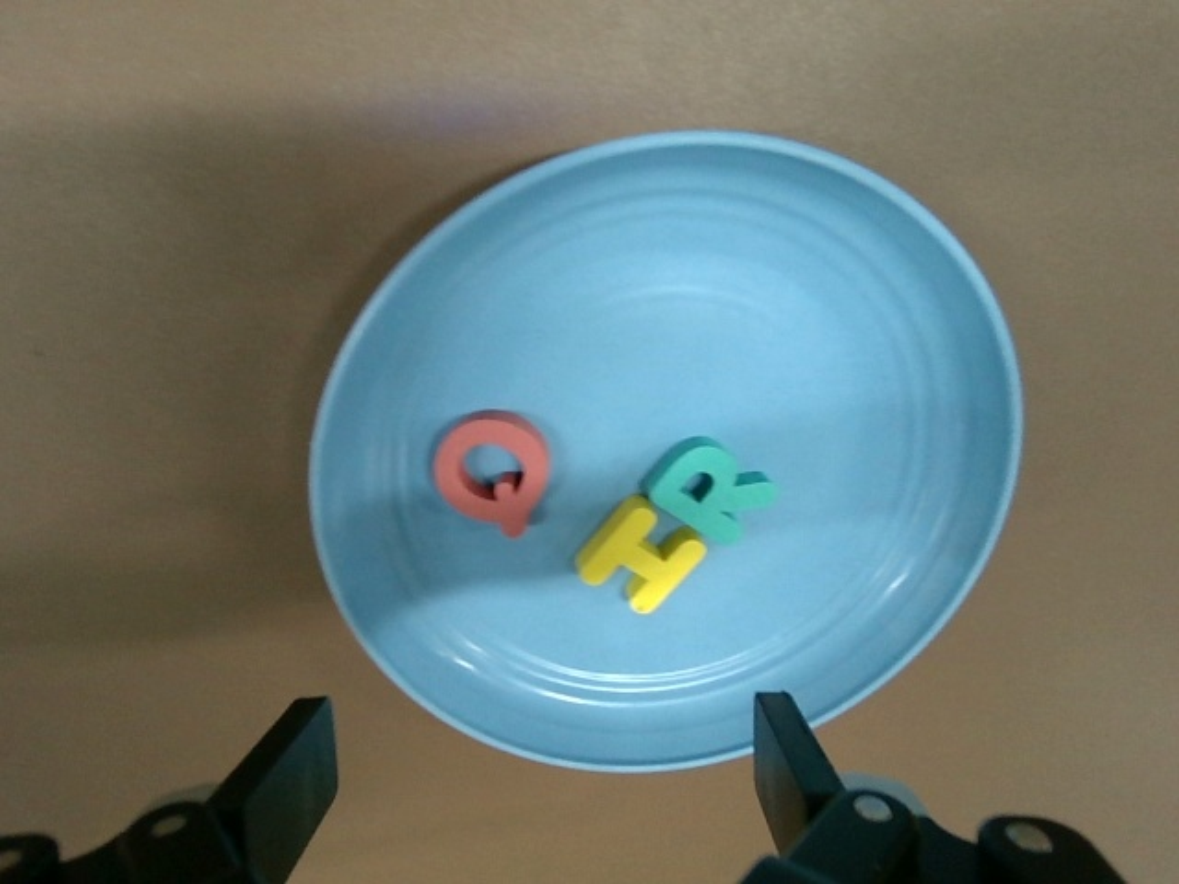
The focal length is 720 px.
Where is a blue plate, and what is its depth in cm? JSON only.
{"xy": [922, 334], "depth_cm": 19.6}
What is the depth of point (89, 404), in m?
0.192
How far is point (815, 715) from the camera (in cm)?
23.3
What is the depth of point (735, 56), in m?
0.172
